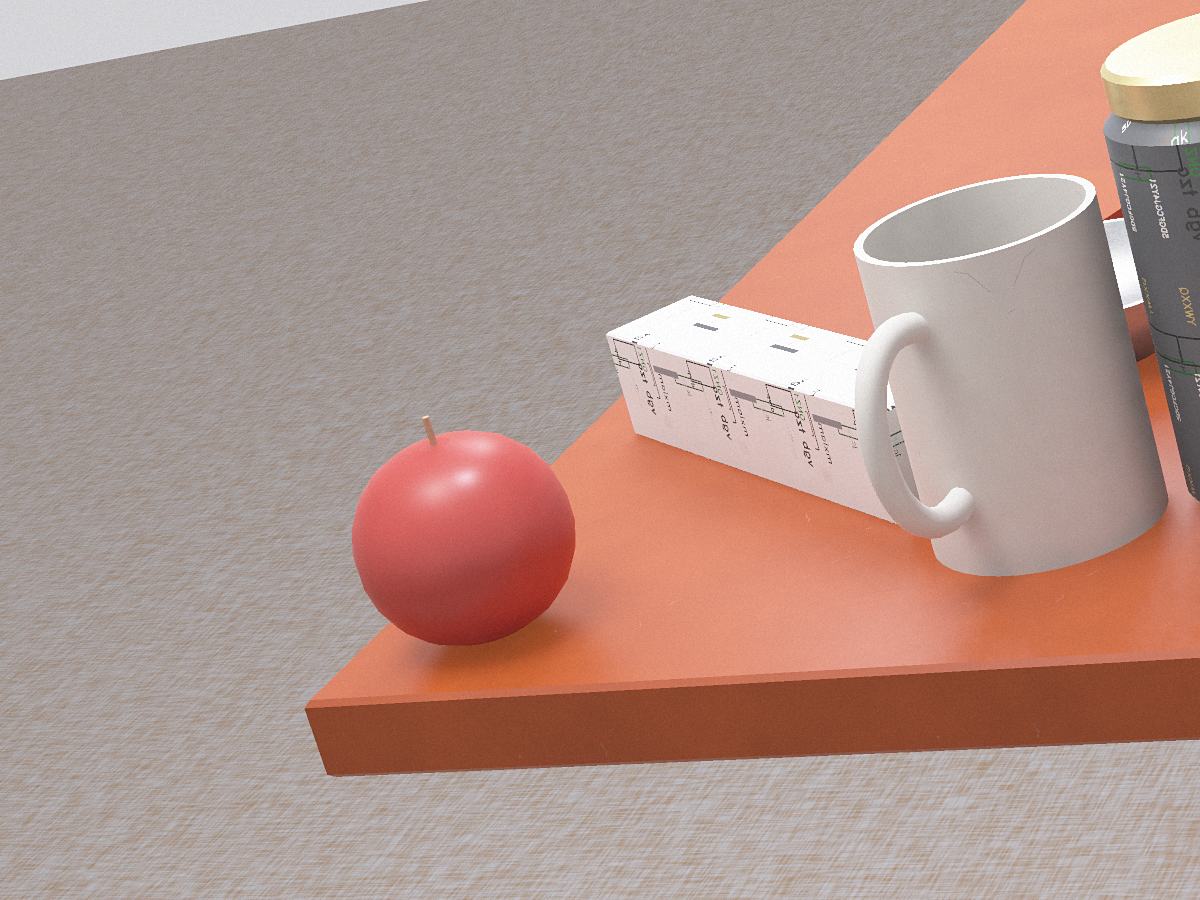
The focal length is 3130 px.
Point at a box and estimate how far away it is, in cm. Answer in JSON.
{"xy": [753, 396], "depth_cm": 112.2}
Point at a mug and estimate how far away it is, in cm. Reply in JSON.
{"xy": [1005, 378], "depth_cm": 97.3}
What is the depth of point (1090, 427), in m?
0.98
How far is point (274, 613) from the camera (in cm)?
337.4
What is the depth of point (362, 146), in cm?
537.4
